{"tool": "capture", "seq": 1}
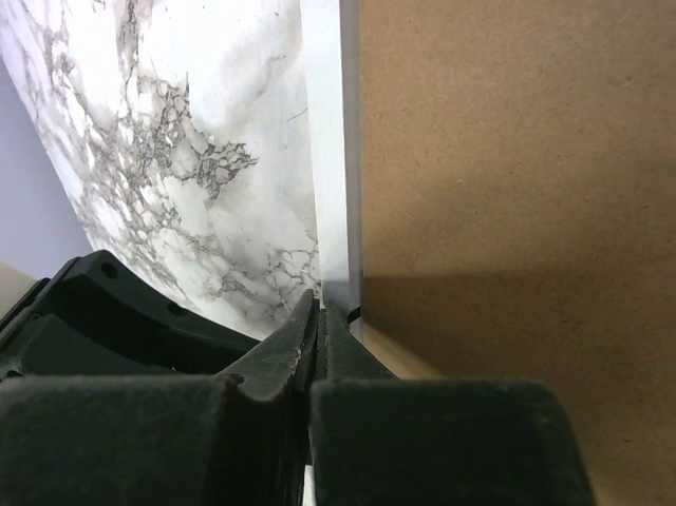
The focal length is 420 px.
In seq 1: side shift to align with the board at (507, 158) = 4.1cm to the right
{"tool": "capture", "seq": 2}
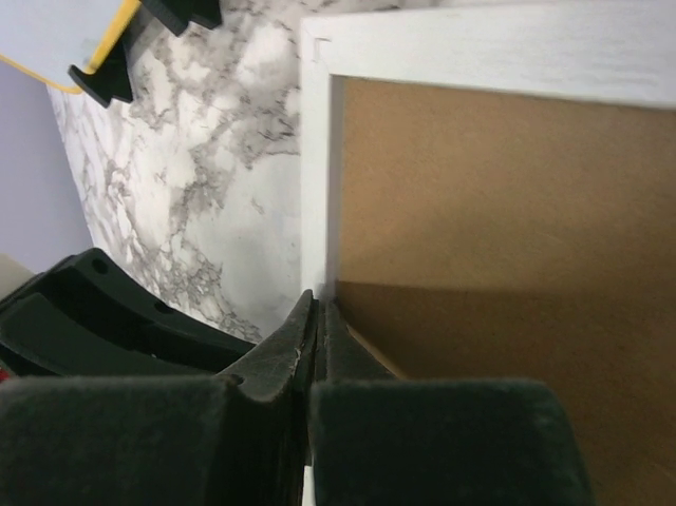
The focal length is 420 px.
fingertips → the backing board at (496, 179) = 7.8cm
